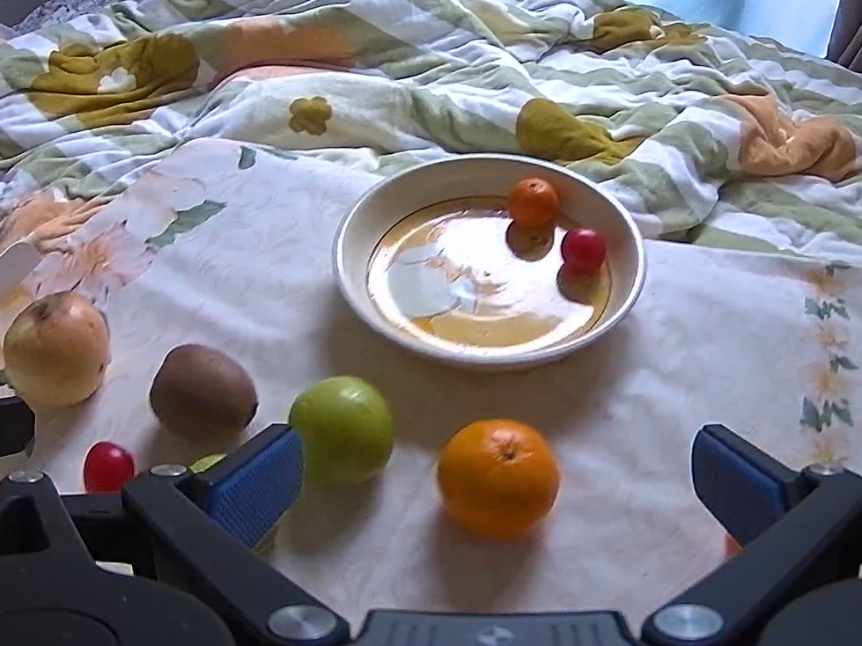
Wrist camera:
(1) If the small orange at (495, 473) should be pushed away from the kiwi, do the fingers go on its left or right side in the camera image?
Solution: left
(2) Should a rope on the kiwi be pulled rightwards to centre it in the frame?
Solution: yes
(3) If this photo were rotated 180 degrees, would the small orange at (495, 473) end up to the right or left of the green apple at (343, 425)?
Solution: left
